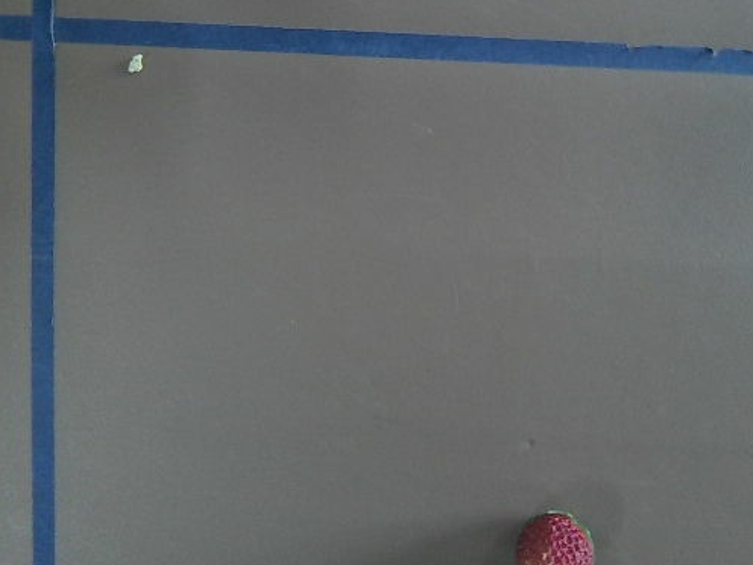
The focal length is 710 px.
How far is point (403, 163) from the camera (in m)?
0.282
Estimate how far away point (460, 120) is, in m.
0.279
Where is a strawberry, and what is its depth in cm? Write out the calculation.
Pixel: (554, 547)
Edge pixels: (516, 555), (592, 555)
Size in the image = 592 - 516 = 76 px
True size ≈ 2.9 cm
Distance from the camera = focal length * true size / size in the image = 710 * 2.9 / 76 = 27.1 cm
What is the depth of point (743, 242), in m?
0.280
